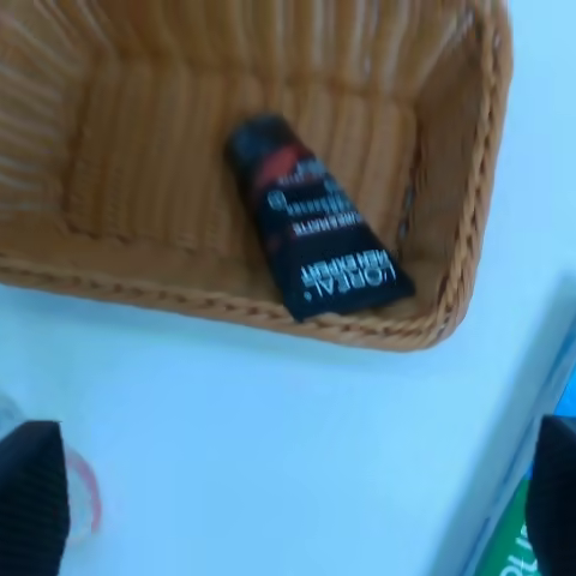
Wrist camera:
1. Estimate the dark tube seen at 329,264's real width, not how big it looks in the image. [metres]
0.056 metres
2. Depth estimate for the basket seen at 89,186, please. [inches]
18.1 inches
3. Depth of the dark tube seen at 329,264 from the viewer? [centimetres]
36.7 centimetres
